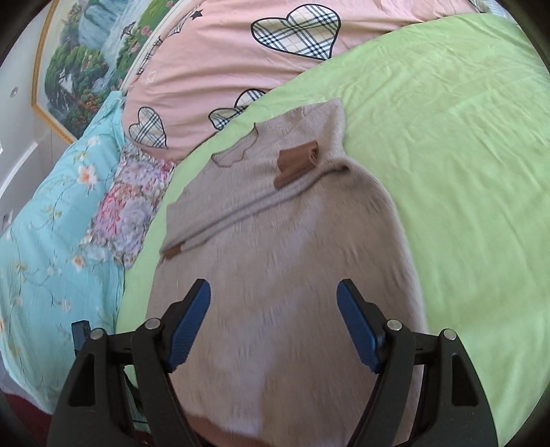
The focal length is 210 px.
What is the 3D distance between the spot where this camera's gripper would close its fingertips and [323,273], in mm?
70

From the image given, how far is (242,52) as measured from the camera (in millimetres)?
387

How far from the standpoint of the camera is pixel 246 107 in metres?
0.532

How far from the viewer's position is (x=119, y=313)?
0.502 m

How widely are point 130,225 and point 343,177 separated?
713 millimetres

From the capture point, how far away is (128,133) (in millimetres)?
644

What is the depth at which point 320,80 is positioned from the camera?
0.381m

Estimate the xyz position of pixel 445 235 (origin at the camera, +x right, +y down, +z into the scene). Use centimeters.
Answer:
(13.3, 0.6, 12.4)

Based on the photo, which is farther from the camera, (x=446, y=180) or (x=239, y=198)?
(x=239, y=198)

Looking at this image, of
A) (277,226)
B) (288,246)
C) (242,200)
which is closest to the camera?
(288,246)

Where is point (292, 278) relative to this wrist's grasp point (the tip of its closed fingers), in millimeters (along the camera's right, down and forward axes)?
(18, 15, 79)

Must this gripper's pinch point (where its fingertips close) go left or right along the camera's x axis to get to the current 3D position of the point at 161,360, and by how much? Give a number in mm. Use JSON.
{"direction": "left", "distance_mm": 40}

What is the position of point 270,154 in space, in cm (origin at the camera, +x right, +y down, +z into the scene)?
(-0.5, -12.8, 35.7)

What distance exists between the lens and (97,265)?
53.7 cm

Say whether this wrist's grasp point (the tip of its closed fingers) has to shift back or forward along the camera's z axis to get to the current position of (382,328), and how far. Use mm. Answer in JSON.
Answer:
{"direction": "back", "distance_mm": 61}

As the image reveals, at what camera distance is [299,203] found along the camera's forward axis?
262 mm

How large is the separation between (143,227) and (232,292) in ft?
2.006

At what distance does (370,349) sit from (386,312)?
6.5 centimetres

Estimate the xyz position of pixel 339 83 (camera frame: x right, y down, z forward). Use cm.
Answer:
(13.3, -28.9, 34.1)

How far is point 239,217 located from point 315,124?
199 millimetres

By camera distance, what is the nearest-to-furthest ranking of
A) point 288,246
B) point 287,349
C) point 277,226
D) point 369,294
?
1. point 369,294
2. point 287,349
3. point 288,246
4. point 277,226

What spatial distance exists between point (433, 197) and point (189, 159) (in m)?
0.700

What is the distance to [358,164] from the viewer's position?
0.656 ft

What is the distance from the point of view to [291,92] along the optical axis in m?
0.428

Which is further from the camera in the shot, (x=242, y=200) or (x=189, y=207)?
(x=189, y=207)

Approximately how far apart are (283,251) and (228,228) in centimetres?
12.2

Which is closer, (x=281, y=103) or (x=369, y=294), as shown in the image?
(x=369, y=294)
